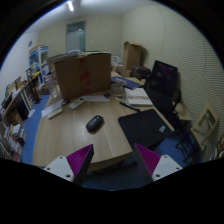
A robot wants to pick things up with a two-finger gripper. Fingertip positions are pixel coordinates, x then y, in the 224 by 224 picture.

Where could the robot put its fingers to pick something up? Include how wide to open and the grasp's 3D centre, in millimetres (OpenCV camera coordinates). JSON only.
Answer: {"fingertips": [[84, 124], [98, 132]], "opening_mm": 88, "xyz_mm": [-102, 80, 409]}

